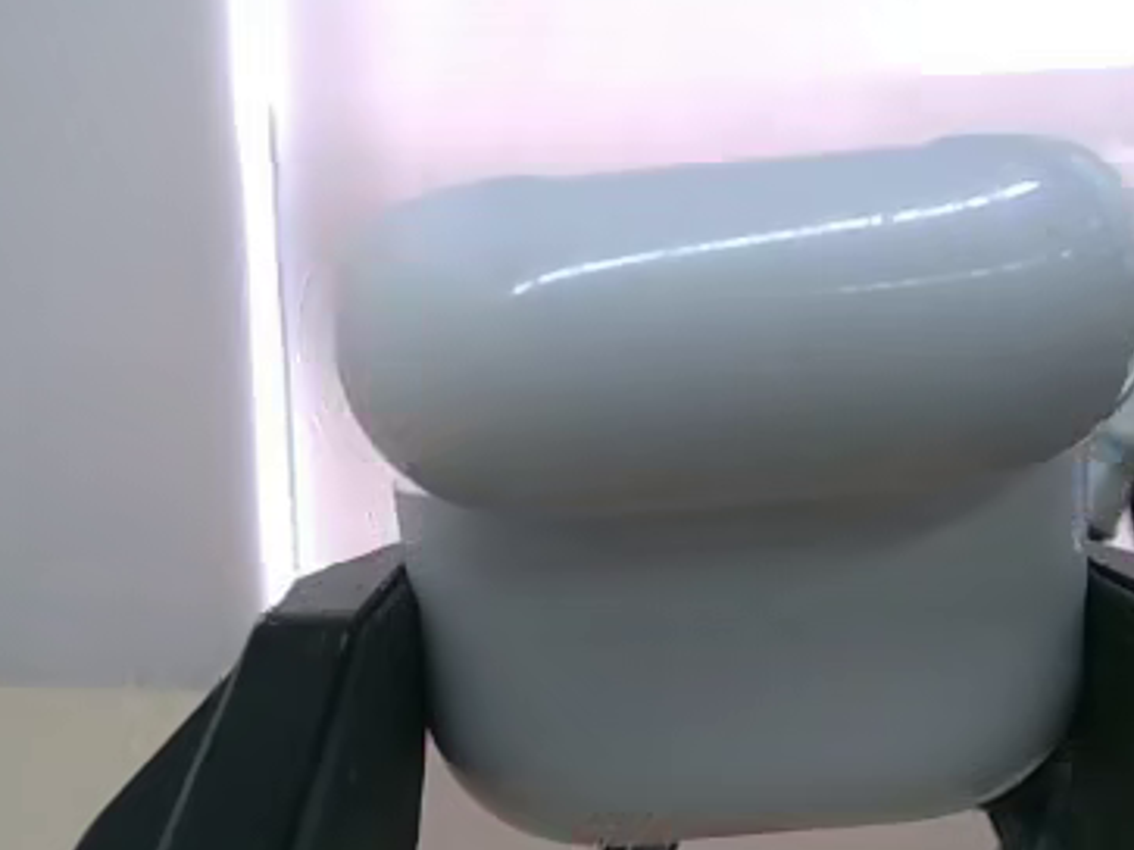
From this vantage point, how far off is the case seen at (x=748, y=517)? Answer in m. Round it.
0.08 metres

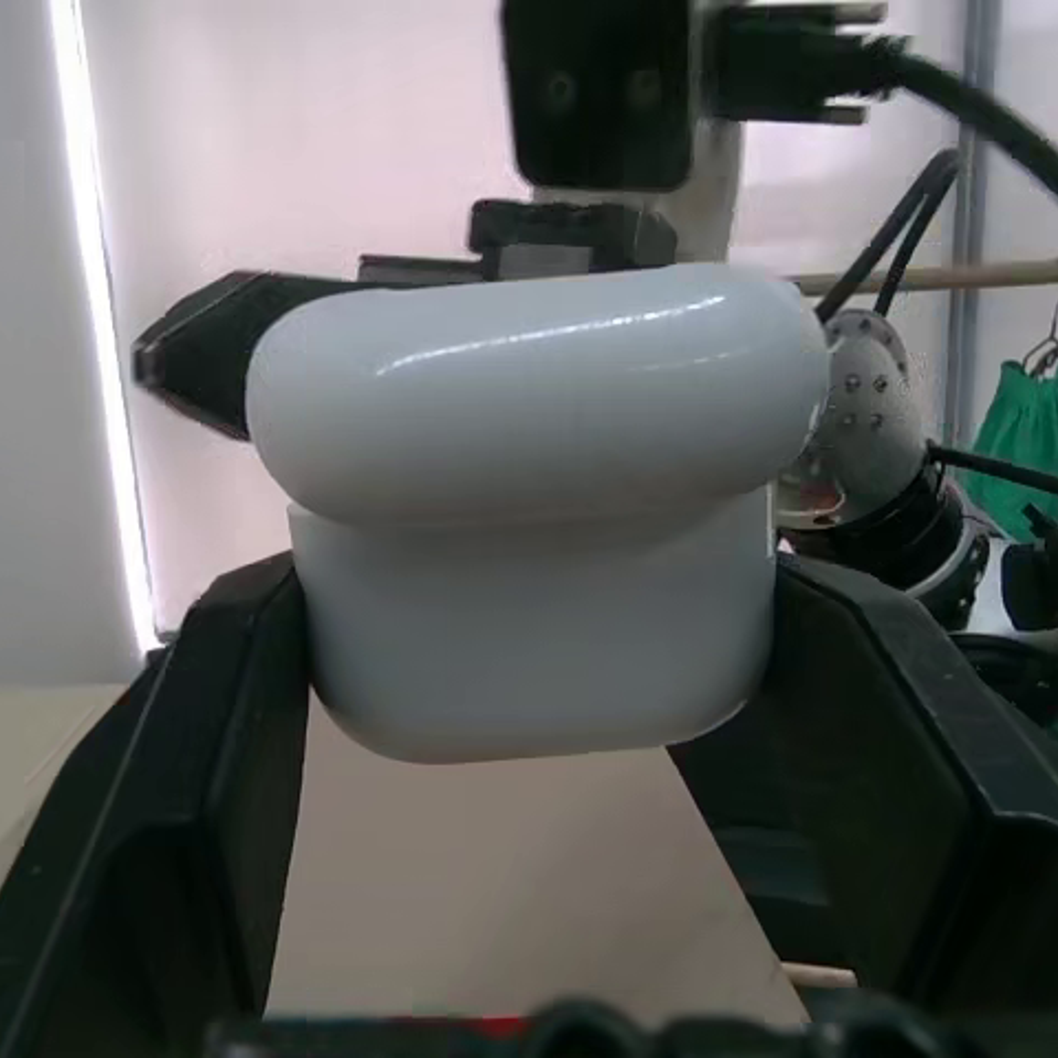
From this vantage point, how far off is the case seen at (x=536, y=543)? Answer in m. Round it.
0.09 metres

